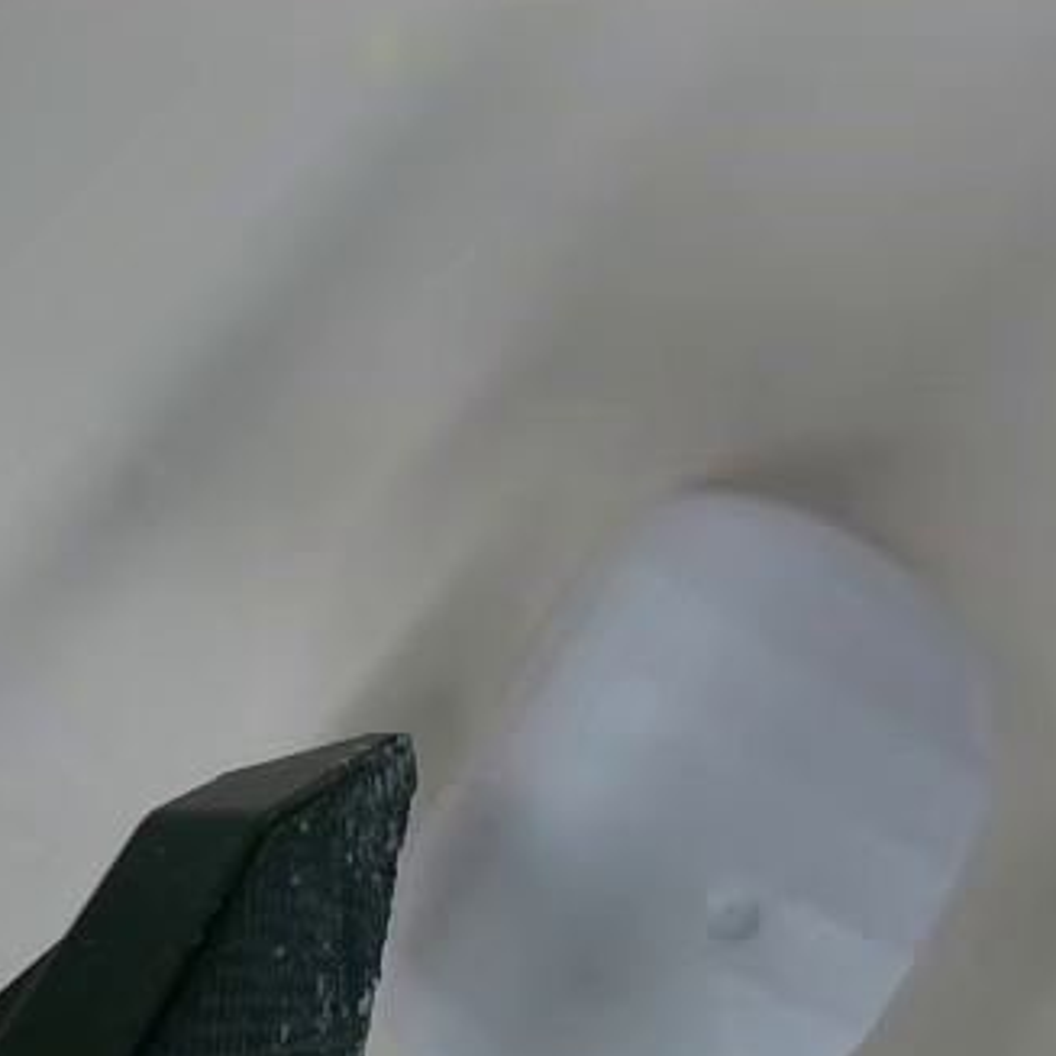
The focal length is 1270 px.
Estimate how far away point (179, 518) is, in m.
0.10
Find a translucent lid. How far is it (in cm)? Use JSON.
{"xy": [692, 873], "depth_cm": 10.0}
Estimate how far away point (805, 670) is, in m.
0.10
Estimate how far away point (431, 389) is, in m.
0.11
